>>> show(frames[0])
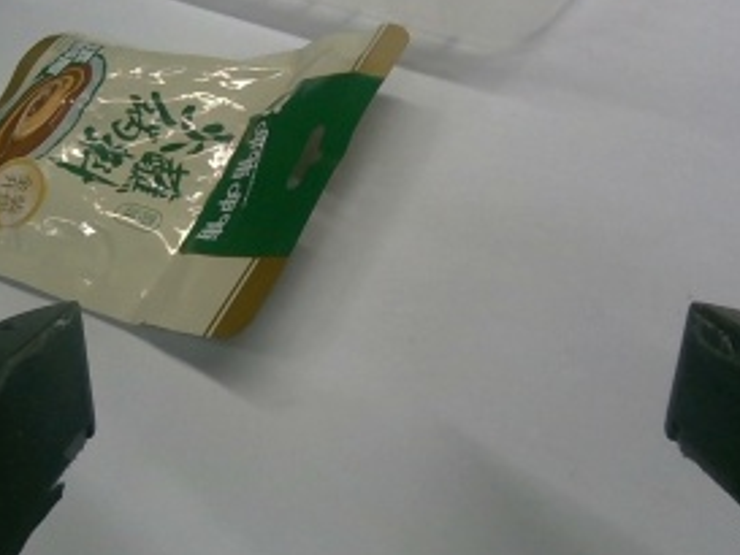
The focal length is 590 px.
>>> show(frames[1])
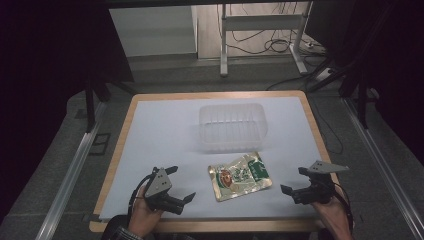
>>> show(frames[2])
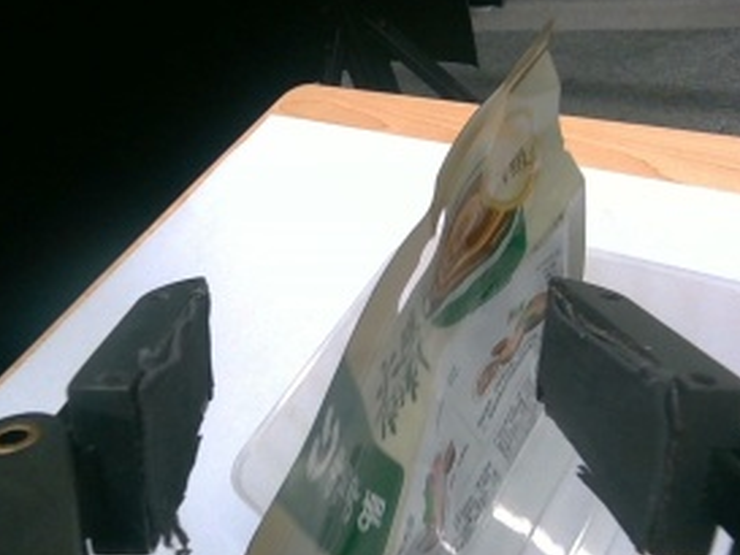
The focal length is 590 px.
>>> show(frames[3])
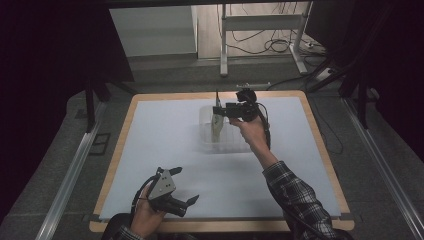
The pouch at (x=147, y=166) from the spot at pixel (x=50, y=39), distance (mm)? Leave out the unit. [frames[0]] 113
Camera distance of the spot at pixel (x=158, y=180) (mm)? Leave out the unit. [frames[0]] 199
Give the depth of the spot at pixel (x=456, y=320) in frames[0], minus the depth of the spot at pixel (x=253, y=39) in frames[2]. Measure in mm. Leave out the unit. -1129
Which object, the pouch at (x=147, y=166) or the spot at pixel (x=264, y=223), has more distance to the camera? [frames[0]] pouch at (x=147, y=166)
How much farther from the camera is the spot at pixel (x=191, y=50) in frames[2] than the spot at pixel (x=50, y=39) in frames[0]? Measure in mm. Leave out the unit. 937
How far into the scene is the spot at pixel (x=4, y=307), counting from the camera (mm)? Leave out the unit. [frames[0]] 185
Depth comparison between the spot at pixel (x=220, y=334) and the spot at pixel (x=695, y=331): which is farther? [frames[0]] spot at pixel (x=220, y=334)
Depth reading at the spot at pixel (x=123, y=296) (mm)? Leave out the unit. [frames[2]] 421
